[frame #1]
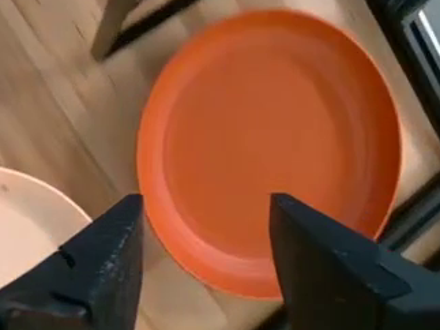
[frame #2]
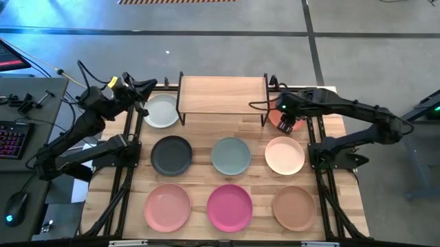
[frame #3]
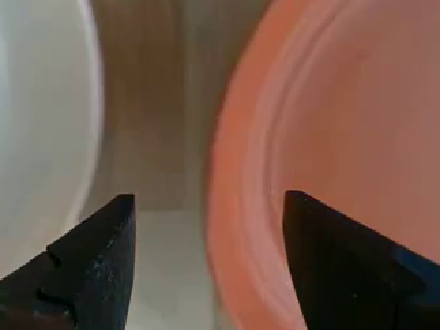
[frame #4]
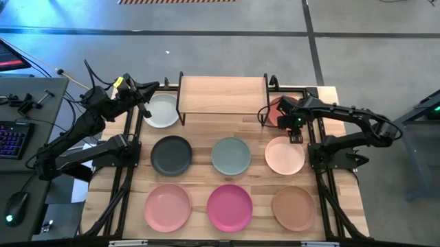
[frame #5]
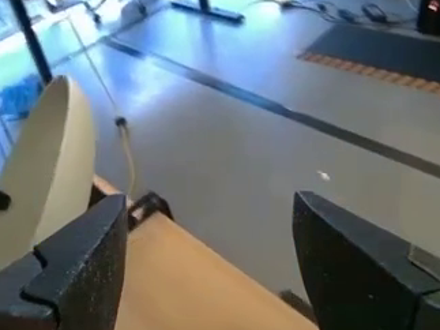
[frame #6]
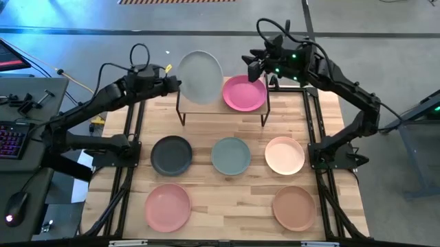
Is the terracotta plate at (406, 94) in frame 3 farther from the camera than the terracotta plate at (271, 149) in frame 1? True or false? False
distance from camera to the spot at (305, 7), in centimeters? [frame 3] 13 cm
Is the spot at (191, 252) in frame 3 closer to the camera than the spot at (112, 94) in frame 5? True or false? True
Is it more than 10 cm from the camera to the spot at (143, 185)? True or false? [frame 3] True
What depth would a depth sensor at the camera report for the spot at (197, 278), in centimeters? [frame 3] 17 cm
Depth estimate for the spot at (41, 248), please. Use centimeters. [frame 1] 28 cm
